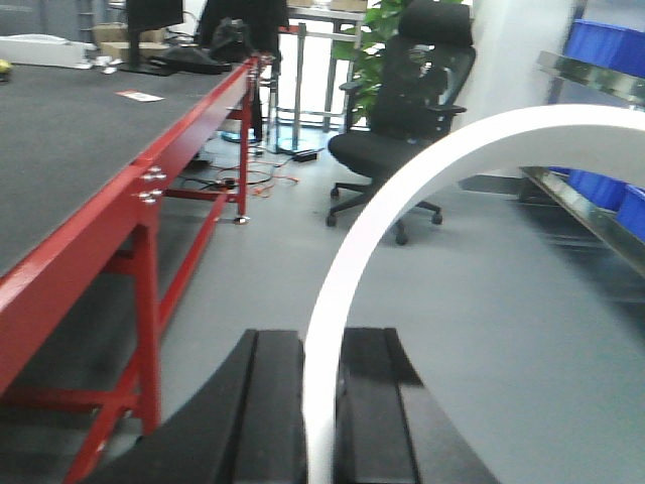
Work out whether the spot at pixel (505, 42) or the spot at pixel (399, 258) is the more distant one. spot at pixel (505, 42)
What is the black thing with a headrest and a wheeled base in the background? It's an office chair.
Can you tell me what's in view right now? I see a workshop or office space with a long table on the left, an office chair towards the back, shelving on the right, and a curved white tube close to my gripper.
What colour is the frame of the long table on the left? The table's frame is red.
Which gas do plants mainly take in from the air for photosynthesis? Carbon dioxide
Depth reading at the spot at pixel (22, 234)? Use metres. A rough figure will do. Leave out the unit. 0.63
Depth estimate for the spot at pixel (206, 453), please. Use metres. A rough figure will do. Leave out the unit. 0.07
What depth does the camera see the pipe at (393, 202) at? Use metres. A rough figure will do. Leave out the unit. 0.11
